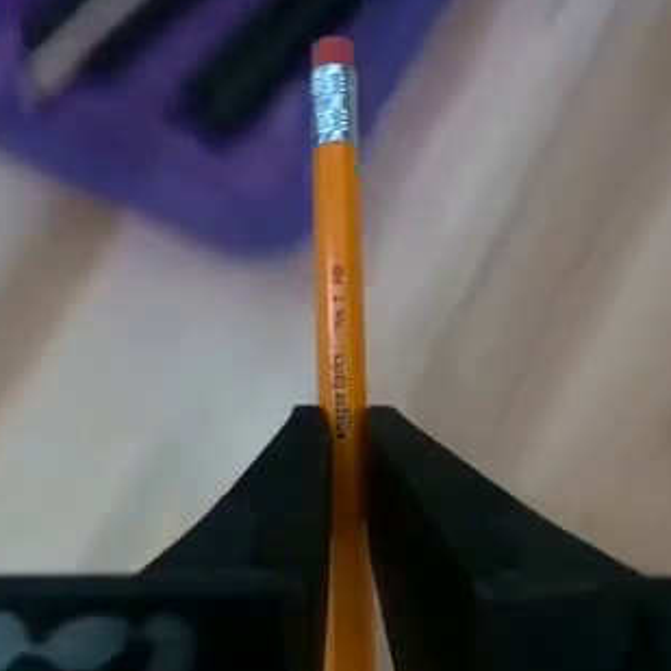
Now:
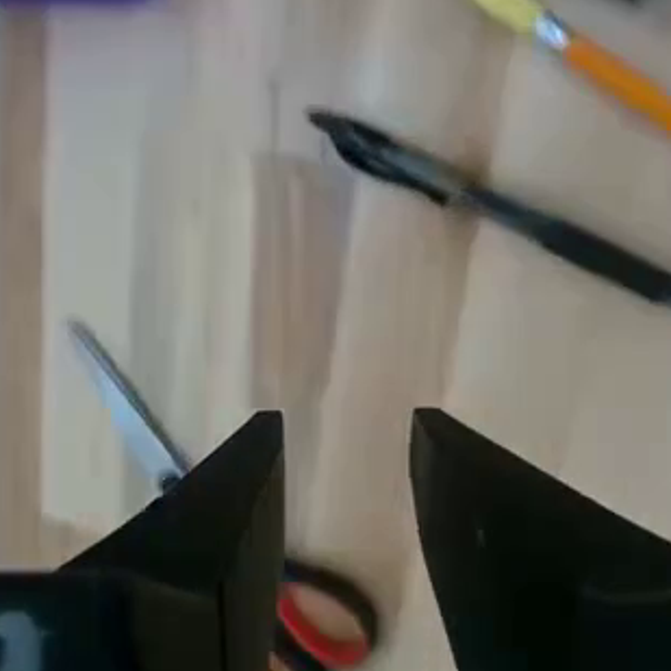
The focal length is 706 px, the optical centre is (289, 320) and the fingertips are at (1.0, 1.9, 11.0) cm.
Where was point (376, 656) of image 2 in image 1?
out of view
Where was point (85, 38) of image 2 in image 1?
[164, 264]
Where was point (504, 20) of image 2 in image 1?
out of view
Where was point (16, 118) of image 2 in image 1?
[5, 331]
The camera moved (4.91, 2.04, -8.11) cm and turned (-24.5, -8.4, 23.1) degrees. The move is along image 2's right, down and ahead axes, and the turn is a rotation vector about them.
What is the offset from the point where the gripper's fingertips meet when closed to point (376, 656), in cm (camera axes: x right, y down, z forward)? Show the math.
Match in image 1: out of view, so can't triangulate
Depth ~ 28.5 cm
Right of the camera = (x - centre x) * depth / focal length = (376 - 289) * 28.5 / 706 = 3.5 cm
Down from the camera = (y - centre y) * depth / focal length = (656 - 320) * 28.5 / 706 = 13.6 cm
From the fingertips = (right, down, depth) - fingertips = (3.5, 13.6, 28.5) - (1.0, 1.9, 11.0) = (2.5, 11.7, 17.5) cm
Is that point where the fingertips would close? no
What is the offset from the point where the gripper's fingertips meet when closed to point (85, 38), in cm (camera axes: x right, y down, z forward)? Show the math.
Match in image 1: (164, 264)
Lens distortion: small
With the camera's turn undone = (164, 264) rotated by (24.5, 8.4, -23.1) degrees = (181, -17)
Disparity in x = 181 - 85 = 96 px
Pixels from centre = 181 - 289 = -108 px
Depth = (focal length * move right - pixels from centre * move ahead) / disparity = (706 * 4.91 - (-108) * (-8.11)) / 96 = (3466.46 - 875.88) / 96 = 2590.58 / 96 = 27.0 cm
Right of the camera ~ -7.9 cm
Down from the camera ~ -10.9 cm
From the fingertips = (right, down, depth) - fingertips = (-7.9, -10.9, 27.0) - (1.0, 1.9, 11.0) = (-8.9, -12.8, 16.0) cm
Is that point where the fingertips would close? no
